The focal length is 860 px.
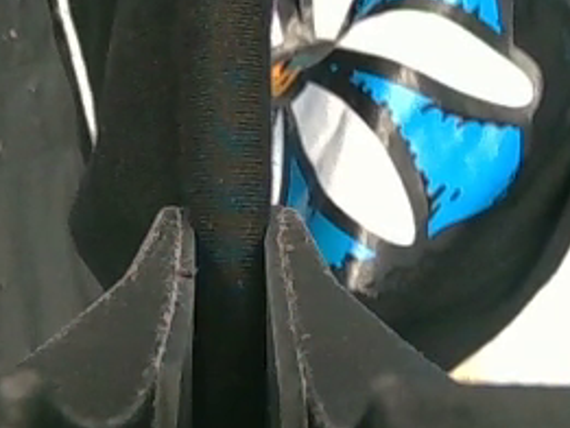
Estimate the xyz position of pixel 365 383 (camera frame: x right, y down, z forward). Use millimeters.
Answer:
(7, 15, 79)

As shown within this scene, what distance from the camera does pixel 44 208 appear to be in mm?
381

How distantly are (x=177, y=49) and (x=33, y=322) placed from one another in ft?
0.818

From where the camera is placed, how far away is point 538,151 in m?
0.331

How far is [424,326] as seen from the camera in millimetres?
328

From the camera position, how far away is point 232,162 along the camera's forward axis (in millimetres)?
134

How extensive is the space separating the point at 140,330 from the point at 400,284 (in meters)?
0.227

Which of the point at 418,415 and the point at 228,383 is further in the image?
the point at 228,383

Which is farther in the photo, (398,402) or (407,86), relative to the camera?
(407,86)

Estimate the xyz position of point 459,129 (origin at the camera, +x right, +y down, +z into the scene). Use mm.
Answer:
(62, -30, 308)

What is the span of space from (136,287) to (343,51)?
0.221 m

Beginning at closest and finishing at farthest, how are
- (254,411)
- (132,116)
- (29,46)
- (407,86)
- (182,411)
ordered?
(182,411) → (254,411) → (132,116) → (407,86) → (29,46)

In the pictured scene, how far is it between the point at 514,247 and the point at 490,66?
2.85 inches

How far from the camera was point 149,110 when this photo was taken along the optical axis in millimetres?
154

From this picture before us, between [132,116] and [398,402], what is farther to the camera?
[132,116]

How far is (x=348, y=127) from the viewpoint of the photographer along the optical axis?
30.0 centimetres

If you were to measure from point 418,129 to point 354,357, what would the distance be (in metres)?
0.224

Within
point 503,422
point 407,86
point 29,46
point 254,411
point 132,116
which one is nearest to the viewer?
point 503,422

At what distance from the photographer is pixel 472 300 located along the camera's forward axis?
0.330 m

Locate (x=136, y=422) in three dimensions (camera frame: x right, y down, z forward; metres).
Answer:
(-0.010, 0.015, 0.062)

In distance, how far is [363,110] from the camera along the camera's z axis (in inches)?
11.84

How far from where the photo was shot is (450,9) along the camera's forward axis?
306 millimetres

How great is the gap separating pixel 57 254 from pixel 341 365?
309 mm
